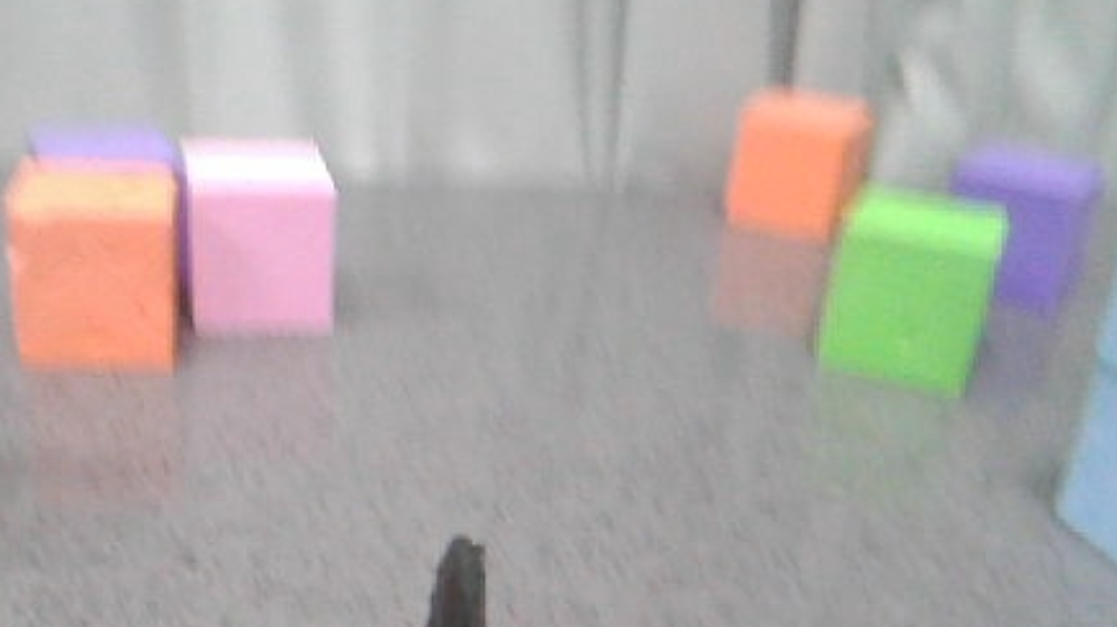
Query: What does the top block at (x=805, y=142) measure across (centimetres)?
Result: Approximately 7.1 cm.
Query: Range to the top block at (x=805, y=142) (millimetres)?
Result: About 696 mm.
